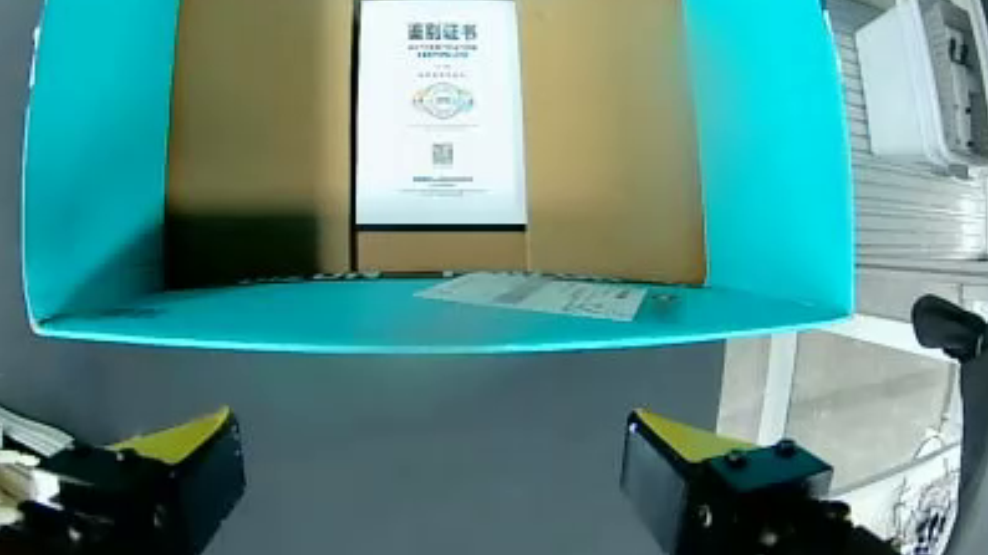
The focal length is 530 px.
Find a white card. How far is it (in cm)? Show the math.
Pixel: (441, 163)
Edges: (357, 113), (521, 113)
Size in the image = 521 − 357 = 164 px
Real size ≈ 11.1 cm
Distance from the camera = focal length × real size / size in the image = 530 × 11.1 / 164 = 35.9 cm
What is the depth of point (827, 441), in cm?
110.3
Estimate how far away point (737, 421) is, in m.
1.113
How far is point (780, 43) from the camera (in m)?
0.237
